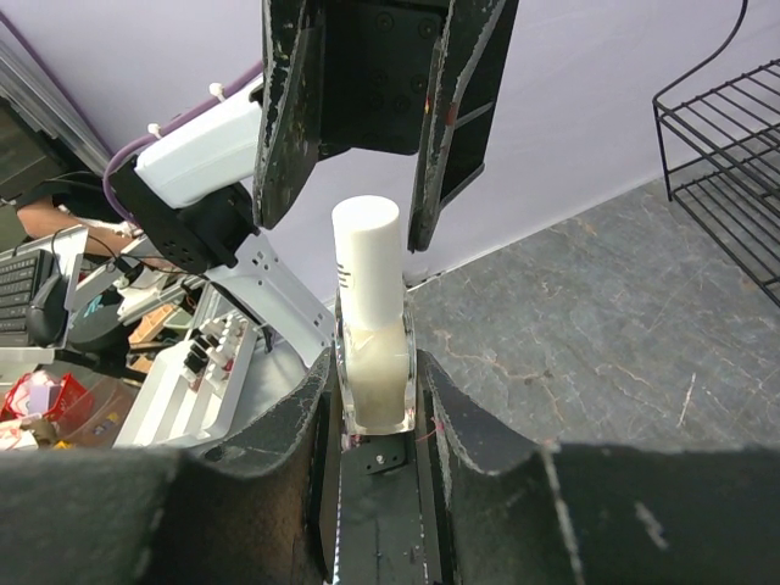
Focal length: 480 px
How long is the white cap at pixel 367,226 in actual size?
a: 3cm
b: 6cm
c: 22cm
d: 12cm
a
camera to the white cap at pixel 367,226 distance pls
a: 11cm
b: 6cm
a
